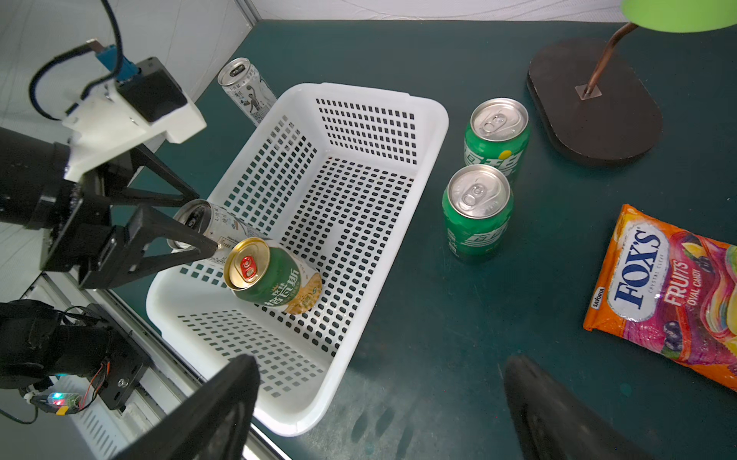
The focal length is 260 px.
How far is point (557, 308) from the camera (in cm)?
28.8
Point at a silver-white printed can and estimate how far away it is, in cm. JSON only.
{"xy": [242, 82], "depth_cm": 38.7}
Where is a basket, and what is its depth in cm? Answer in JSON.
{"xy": [323, 181], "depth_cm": 44.5}
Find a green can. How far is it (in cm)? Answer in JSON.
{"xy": [477, 197], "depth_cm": 24.6}
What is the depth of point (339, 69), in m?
0.575
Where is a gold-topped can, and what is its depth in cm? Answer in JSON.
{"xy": [267, 276], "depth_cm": 26.4}
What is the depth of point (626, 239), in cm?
27.7
